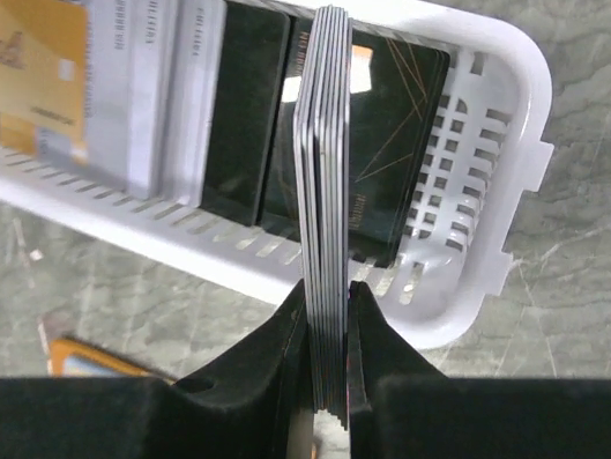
Q1. Can you measure the surface at x=459, y=24 to the surface at x=410, y=298? Use cm. Digits only.
A1. 9.6

Q2. Of the surface at x=459, y=24 and the surface at x=52, y=178, which sits deeper in the scene?
A2. surface at x=52, y=178

Q3. The surface at x=475, y=205 is how far from the camera? Use cm. Digits only.
A3. 18.5

Q4. How far off is the surface at x=588, y=295 from whoever took this picture? Use cm. Digits only.
A4. 18.0

Q5. what is distance of the surface at x=410, y=298 to the camera
Use cm. Digits only.
A5. 18.4

Q6. Along the viewing direction, how far away is the surface at x=447, y=116? Use cm. Digits only.
A6. 18.1

Q7. How far is the surface at x=447, y=116 from the surface at x=489, y=128? Use cm. Digits only.
A7. 1.6

